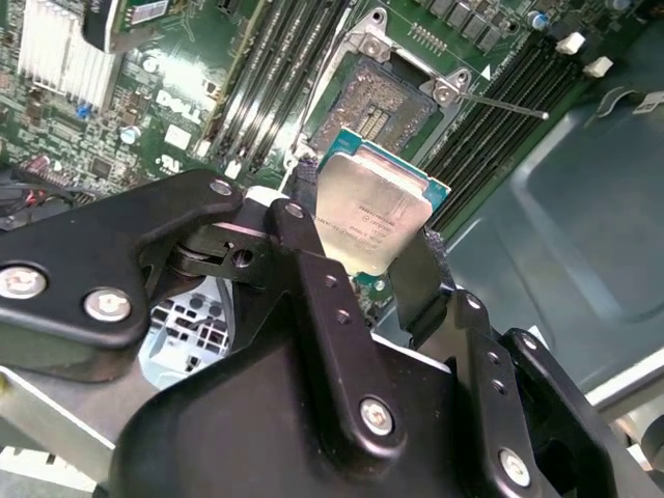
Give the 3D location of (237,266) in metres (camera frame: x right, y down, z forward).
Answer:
(-0.024, 0.005, 0.104)

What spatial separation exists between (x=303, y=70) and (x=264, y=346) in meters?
0.186

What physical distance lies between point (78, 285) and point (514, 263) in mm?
209

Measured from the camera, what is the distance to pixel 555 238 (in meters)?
0.202

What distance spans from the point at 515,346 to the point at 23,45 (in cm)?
26.8

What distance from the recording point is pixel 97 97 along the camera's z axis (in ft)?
0.750

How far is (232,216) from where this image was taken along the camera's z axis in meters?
0.104

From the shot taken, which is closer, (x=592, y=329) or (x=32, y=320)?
(x=32, y=320)

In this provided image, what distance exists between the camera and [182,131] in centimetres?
24.5

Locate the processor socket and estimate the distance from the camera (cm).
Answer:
(387, 105), 23.1 cm

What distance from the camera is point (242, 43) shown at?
216 millimetres

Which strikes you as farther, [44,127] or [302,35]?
[44,127]

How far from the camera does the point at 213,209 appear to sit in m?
0.096

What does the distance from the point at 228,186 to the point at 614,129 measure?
0.196 meters

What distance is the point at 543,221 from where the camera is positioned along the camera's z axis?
21.6 cm

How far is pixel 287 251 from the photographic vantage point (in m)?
0.093

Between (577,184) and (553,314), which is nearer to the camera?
(553,314)

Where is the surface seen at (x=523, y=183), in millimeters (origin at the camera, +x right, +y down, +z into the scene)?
(116, -38, 245)
